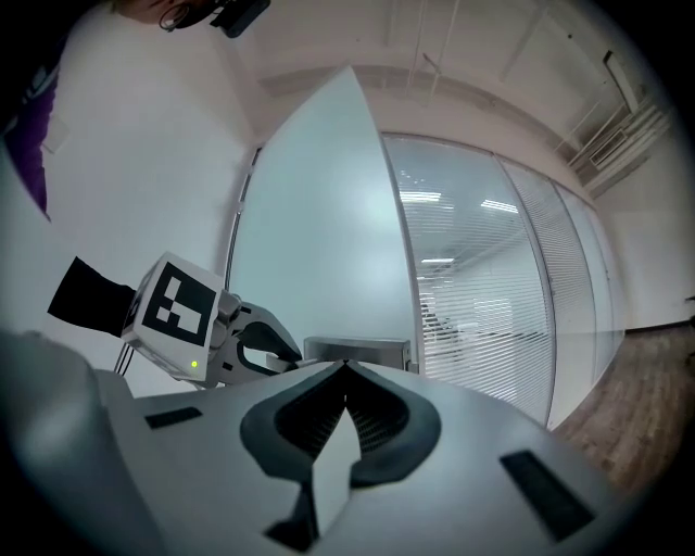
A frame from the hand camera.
viewer distance to the spot at <279, 292>: 740 mm.
the spot at <341, 318> distance from lens: 704 mm.
closer to camera (the spot at <281, 168> vs the spot at <480, 241>): The spot at <480, 241>.
range to the spot at <302, 222>: 823 mm.
depth of the spot at <357, 223>: 810 mm.
